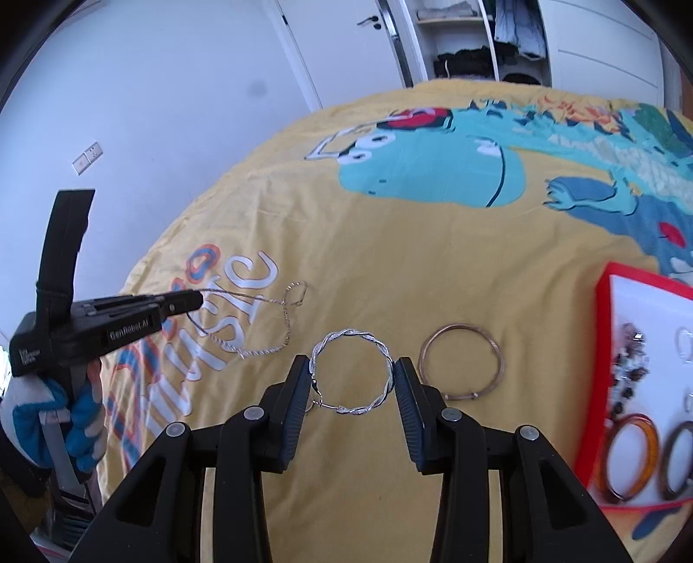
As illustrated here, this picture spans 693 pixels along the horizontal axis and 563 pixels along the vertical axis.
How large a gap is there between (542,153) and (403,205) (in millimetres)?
288

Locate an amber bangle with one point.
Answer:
(630, 459)

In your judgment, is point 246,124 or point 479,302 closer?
point 479,302

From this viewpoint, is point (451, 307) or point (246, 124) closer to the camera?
point (451, 307)

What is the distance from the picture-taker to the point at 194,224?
0.55 m

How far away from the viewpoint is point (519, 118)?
43.0cm

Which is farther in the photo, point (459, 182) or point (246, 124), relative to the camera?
point (246, 124)

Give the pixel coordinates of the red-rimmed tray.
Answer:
[603, 312]

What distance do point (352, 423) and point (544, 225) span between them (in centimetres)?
29.0

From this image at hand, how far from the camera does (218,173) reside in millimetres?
1403

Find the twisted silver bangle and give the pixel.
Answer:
(353, 373)

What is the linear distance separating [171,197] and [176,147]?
30.5 cm

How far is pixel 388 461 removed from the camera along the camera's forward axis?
6.67 inches

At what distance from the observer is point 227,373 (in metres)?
0.26

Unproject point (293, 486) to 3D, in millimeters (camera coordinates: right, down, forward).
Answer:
(-48, 154, 172)

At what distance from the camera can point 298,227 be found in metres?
0.38

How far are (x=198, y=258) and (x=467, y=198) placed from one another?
45.0cm

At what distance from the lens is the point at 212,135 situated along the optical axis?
1276 mm

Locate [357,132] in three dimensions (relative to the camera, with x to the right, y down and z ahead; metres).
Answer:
(0.013, -0.406, 0.579)

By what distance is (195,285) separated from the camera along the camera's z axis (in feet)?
1.23

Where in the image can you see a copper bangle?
(461, 364)
